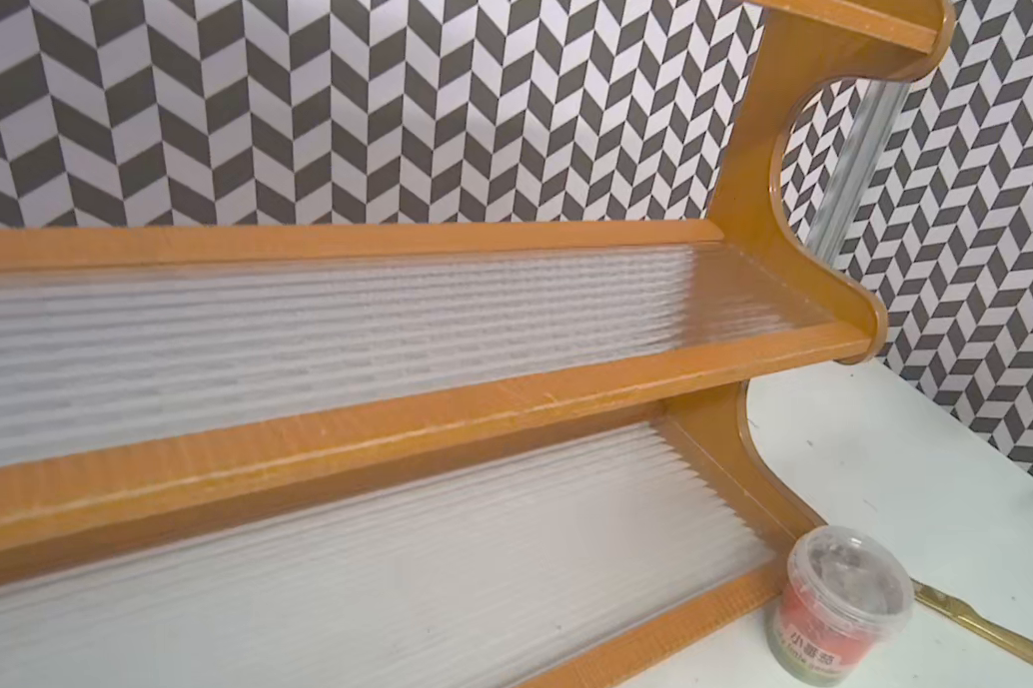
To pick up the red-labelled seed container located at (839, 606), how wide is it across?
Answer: ~3.4 inches.
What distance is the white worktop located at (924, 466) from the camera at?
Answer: ~24.0 inches.
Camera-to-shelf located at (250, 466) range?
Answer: ~7.7 inches.
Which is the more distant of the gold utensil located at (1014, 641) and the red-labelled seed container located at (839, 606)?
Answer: The gold utensil.
